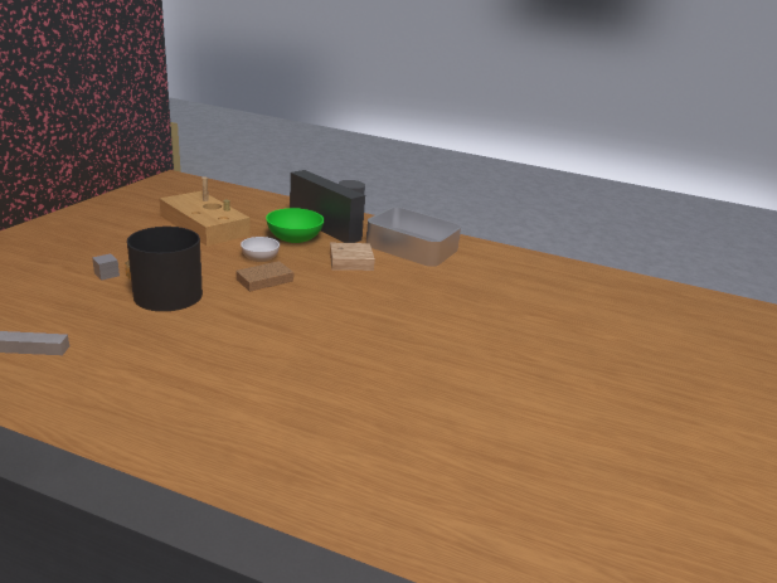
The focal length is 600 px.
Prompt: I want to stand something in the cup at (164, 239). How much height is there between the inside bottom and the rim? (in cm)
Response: 8.7

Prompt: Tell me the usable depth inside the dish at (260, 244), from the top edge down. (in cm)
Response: 1.7

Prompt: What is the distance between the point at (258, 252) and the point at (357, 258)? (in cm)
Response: 16.2

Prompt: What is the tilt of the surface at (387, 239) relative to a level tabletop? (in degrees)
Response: 90

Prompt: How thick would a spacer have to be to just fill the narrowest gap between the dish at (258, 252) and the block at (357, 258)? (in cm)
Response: 8.7

